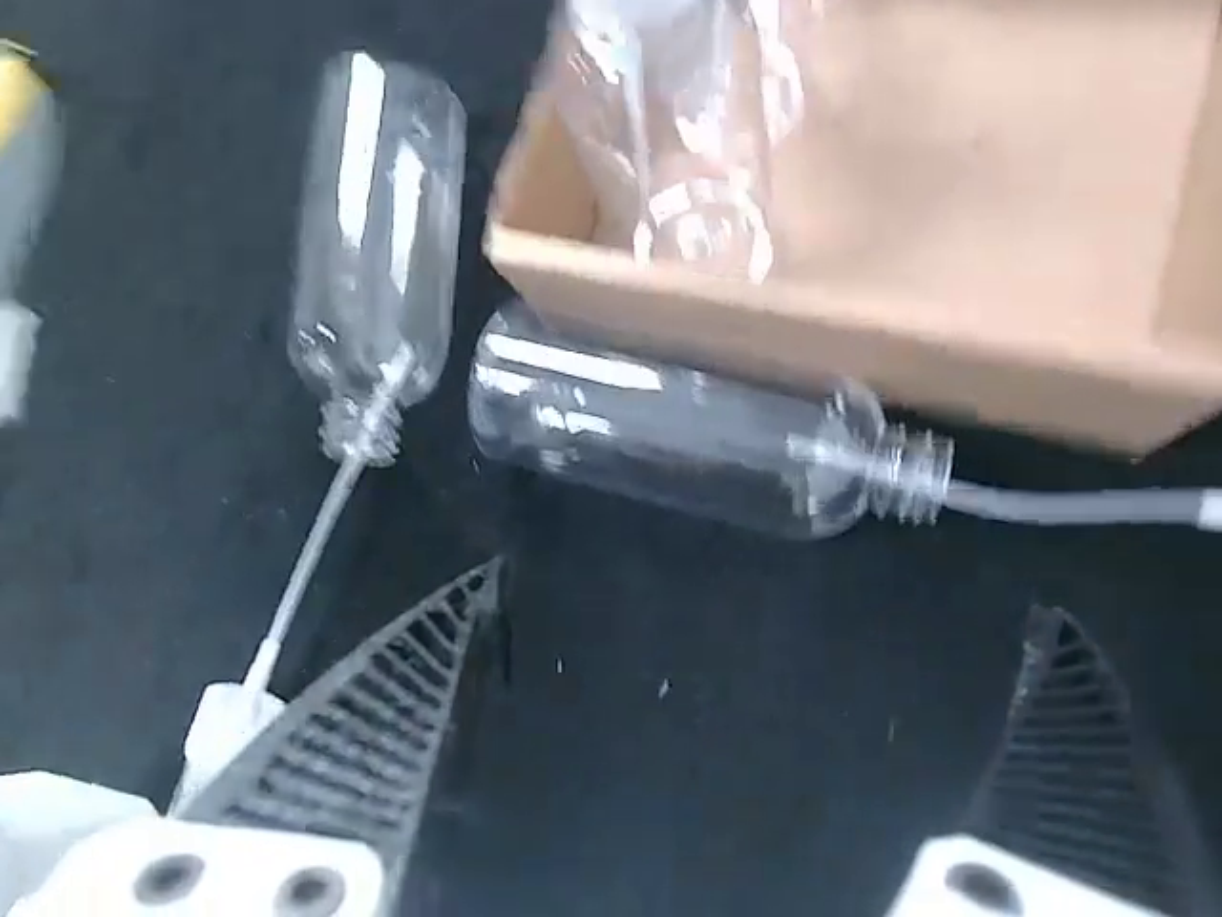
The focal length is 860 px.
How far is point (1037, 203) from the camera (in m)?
0.224
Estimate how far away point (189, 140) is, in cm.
31.6
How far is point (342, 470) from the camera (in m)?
0.261
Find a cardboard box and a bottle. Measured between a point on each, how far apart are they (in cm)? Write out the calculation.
Cardboard box: pixel (999, 176), depth ≈ 22.8 cm
Bottle: pixel (690, 440), depth ≈ 21.4 cm
Offset in the image plane ≈ 10.8 cm
Depth offset = 22.8 - 21.4 = 1.4 cm
Distance = √(offset in the image plane² + depth offset²) = √(10.8² + 1.4²) = 10.9 cm
